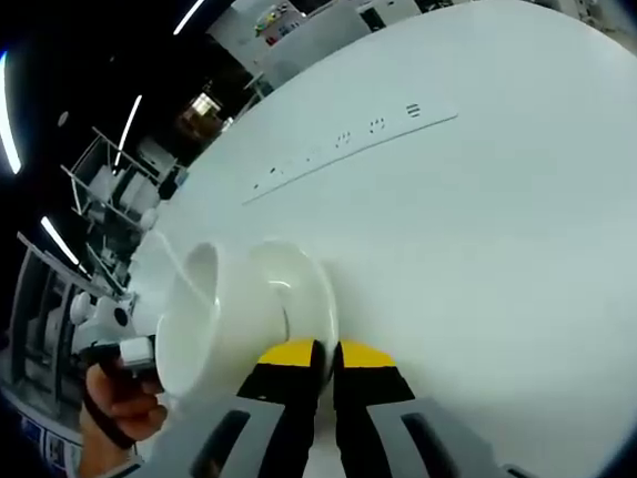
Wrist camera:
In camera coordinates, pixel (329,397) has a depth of 11.6 centimeters.
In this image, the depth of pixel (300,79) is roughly 57.3 centimeters.
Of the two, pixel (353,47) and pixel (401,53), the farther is pixel (353,47).
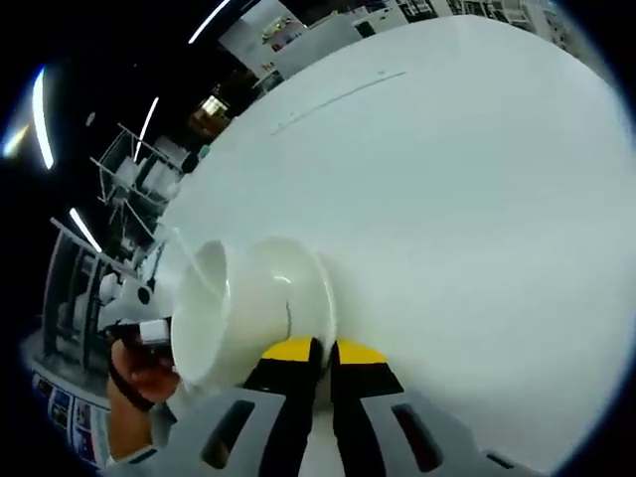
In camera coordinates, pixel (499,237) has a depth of 9.5 centimeters.
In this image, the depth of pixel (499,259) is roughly 9.0 centimeters.
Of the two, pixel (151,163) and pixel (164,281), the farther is pixel (151,163).
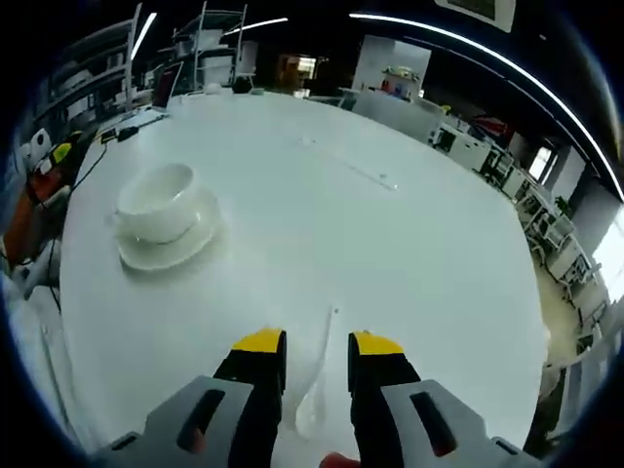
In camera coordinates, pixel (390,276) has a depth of 22.9 centimeters.
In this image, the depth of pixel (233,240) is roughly 22.7 centimeters.
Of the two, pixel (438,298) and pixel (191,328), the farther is pixel (438,298).
